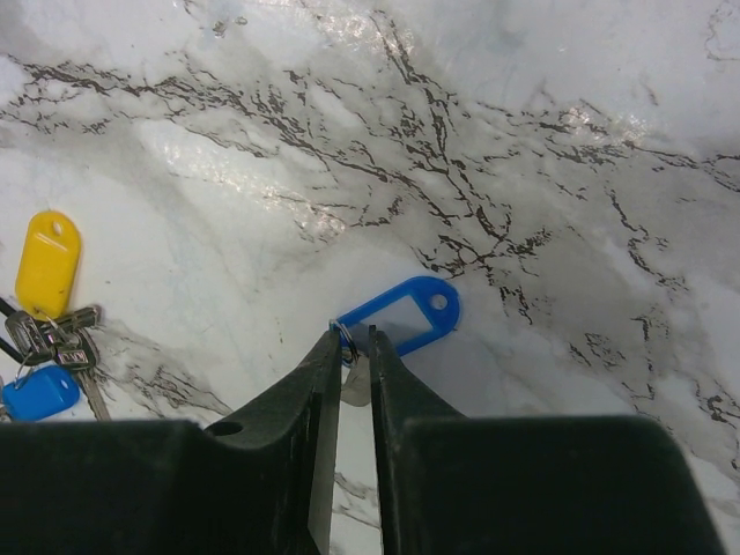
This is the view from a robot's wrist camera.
(1) For a viewer looking at a mirror reflection of this photo, which item sits on the left-hand side, the blue key tag at (417, 312) or the yellow tag at (47, 271)?
Solution: the blue key tag
(2) Would an arrow drawn from the gripper pointing away from the yellow tag at (47, 271) aim to the left or right?
Solution: right
